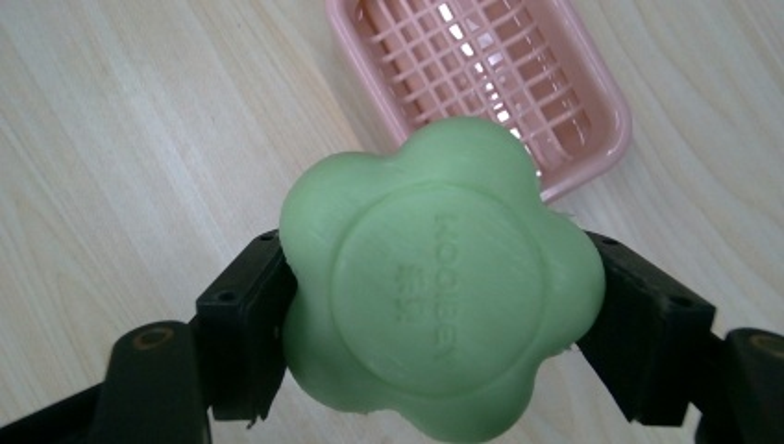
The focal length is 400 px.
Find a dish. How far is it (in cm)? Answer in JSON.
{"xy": [518, 84], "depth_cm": 17.2}
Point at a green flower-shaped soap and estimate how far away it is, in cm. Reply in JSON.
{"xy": [439, 278], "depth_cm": 6.8}
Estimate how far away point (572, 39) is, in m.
0.156
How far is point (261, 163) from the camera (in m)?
0.191
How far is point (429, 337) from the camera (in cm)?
7.0
